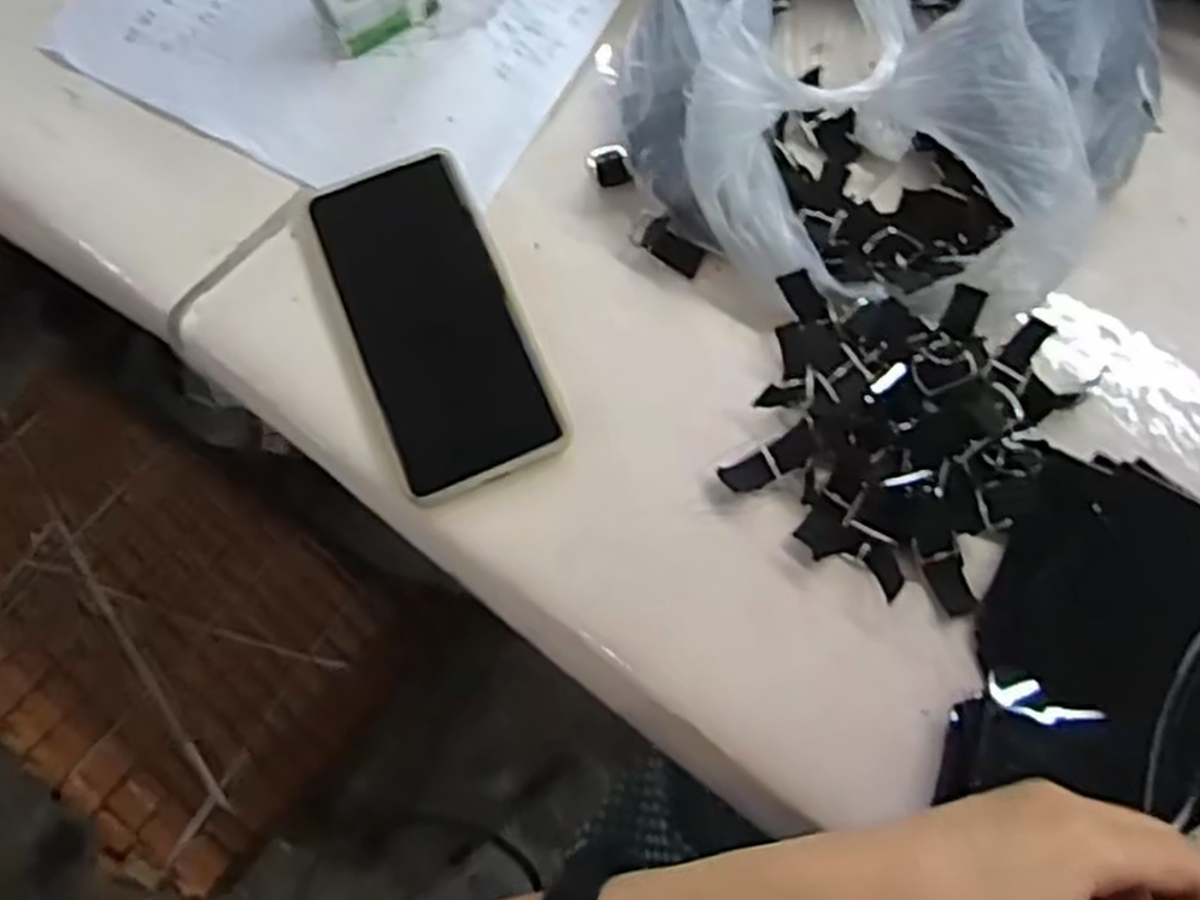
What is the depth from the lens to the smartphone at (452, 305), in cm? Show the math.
Opposite edges: (376, 171), (498, 476)
Physical size across the view ≈ 15.2 cm
Size in pixels = sqrt((498 - 376)^2 + (476 - 171)^2) = 328 px
Focal length ≈ 950 px
Depth = focal length * physical size / size in pixels = 950 * 15.2 / 328 = 44.0 cm
